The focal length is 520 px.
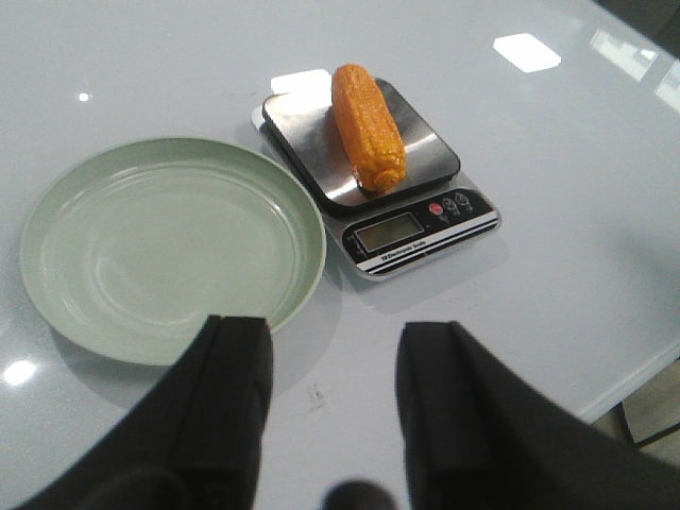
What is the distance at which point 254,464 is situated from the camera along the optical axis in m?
0.09

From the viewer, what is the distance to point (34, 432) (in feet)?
0.95

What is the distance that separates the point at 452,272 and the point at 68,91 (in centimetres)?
37.5

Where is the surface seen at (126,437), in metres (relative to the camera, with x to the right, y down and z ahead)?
(-0.032, 0.031, 0.078)

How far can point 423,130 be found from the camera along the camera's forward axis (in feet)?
1.54

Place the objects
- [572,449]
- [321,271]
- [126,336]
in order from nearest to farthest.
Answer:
1. [572,449]
2. [126,336]
3. [321,271]

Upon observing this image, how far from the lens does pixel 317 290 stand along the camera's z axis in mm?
386

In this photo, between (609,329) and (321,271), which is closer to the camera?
(321,271)

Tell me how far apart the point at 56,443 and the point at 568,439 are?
300 millimetres

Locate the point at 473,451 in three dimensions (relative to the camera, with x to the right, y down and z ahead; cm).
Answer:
(2.0, 3.4, 8.1)

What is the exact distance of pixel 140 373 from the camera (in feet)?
1.06

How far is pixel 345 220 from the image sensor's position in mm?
402

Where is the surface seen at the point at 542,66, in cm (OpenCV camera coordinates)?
(25.5, -20.9, 66.4)

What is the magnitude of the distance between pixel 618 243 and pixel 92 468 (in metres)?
0.50

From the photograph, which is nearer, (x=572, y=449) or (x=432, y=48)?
(x=572, y=449)

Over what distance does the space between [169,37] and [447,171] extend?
0.33 meters

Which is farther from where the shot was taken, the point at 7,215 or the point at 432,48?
the point at 432,48

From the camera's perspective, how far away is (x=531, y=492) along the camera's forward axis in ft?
0.23

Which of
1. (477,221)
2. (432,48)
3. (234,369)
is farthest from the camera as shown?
(432,48)

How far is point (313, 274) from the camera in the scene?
0.36m

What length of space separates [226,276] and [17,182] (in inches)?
7.11

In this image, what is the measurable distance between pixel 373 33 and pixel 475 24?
15.8 centimetres

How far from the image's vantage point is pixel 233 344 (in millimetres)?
101
